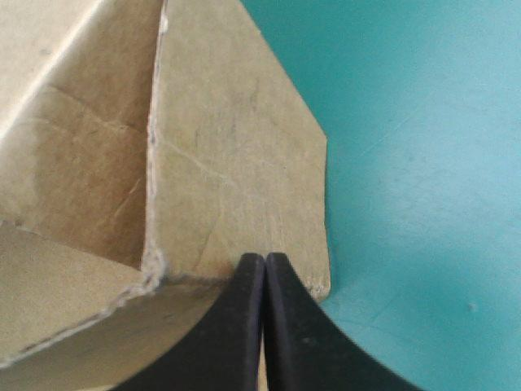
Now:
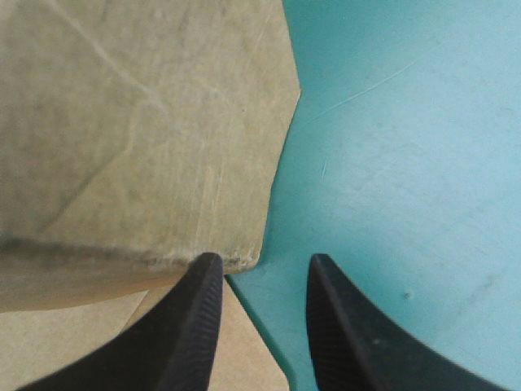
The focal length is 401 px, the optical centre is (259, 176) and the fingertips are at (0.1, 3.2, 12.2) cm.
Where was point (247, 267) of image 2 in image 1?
[322, 294]
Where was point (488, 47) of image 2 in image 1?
[491, 72]
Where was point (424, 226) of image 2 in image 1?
[471, 241]
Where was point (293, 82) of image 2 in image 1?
[318, 133]
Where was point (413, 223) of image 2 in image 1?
[461, 240]
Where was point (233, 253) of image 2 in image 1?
[306, 282]
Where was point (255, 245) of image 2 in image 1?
[323, 274]
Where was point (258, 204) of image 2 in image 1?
[316, 238]
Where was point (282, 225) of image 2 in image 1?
[345, 259]
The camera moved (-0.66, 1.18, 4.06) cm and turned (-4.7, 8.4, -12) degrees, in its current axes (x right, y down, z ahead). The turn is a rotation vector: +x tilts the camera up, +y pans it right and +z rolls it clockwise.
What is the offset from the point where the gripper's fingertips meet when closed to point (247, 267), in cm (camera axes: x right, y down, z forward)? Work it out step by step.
In image 1: (322, 294)
Lens distortion: small
With the camera's turn undone = (322, 294) rotated by (4.7, -8.4, 12) degrees = (241, 263)
Shift in x = 241 - 247 = -6 px, too small to triangulate
Depth ≈ 20.8 cm
Right of the camera = (x - centre x) · depth / focal length = (247 - 259) · 20.8 / 401 = -0.6 cm
Down from the camera = (y - centre y) · depth / focal length = (267 - 176) · 20.8 / 401 = 4.7 cm
From the fingertips = (right, down, depth) - fingertips = (-0.6, 4.7, 20.8) - (0.1, 3.2, 12.2) = (-0.7, 1.5, 8.6) cm
Would the fingertips close on that exact spot? no
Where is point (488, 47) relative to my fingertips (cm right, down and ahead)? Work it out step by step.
In image 1: (491, 72)
Lens distortion: small
With the camera's turn undone = (491, 72) rotated by (4.7, -8.4, 12) degrees = (440, 88)
Shift in x = 440 - 488 = -48 px
Pixels from centre = 440 - 259 = 181 px
Depth = (focal length · move right - pixels from centre · move ahead) / shift = (401 · (-0.66) - 181 · 4.06) / (-48) = (-264.66 - 734.86) / (-48) = -999.52 / (-48) = 20.8 cm
Right of the camera ≈ 11.7 cm
Down from the camera ≈ -6.6 cm
From the fingertips = (right, down, depth) - fingertips = (11.7, -6.6, 20.8) - (0.1, 3.2, 12.2) = (11.6, -9.8, 8.6) cm
Would the fingertips close on that exact spot? no
